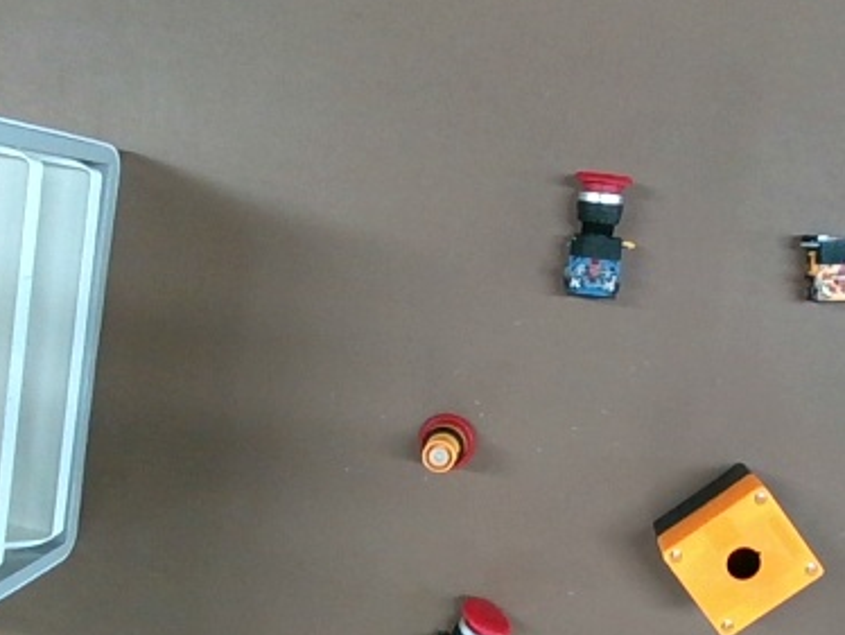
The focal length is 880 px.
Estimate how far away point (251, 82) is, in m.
0.565
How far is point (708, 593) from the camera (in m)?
0.553
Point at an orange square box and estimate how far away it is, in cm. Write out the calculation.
Location: (730, 541)
Edges: (685, 586), (787, 515)
Span in pixels = √((787 − 685)² + (586 − 515)²) = 124 px
Real span ≈ 7.8 cm
Depth = focal length × real span / span in pixels = 880 × 7.8 / 124 = 55.4 cm
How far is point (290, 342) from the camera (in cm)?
59.1
